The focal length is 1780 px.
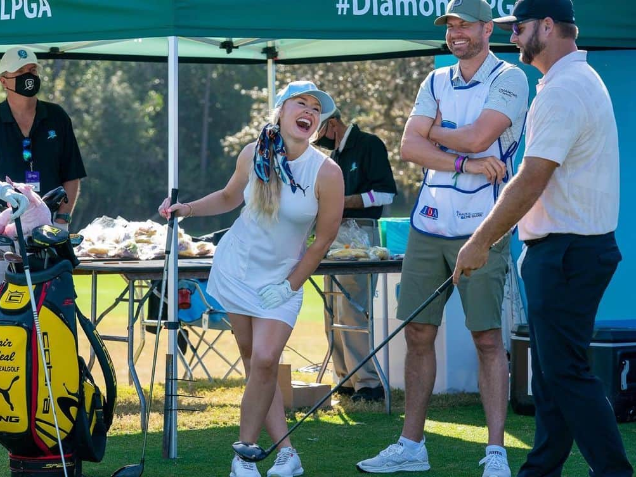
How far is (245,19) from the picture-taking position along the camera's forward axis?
8095 millimetres

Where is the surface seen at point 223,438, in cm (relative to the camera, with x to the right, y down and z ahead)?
(-51, 109, 967)

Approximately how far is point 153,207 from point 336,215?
220 feet

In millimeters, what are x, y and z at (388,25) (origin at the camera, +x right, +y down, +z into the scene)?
(332, -1006, 8374)

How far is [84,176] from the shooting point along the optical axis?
34.7 feet

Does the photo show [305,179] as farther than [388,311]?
No

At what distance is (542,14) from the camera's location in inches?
257

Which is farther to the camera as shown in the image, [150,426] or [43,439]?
[150,426]

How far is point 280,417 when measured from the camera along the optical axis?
793cm

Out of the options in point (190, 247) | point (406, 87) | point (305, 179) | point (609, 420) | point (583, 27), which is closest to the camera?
point (609, 420)

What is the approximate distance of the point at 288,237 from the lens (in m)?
7.65

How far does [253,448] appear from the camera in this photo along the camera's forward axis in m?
7.50

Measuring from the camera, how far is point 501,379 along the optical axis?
779 cm

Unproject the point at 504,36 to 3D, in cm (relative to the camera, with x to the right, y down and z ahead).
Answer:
(92, -99, 873)

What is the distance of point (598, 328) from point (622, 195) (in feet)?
4.82

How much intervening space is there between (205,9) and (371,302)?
3.58m

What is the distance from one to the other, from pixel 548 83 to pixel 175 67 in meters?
2.60

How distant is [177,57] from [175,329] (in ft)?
4.25

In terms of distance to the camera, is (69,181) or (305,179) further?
(69,181)

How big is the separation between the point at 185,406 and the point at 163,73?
6832cm

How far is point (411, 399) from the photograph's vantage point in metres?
8.24

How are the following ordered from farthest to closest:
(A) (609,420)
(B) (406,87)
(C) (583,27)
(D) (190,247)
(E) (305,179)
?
(B) (406,87) → (D) (190,247) → (C) (583,27) → (E) (305,179) → (A) (609,420)

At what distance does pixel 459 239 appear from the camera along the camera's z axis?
787cm
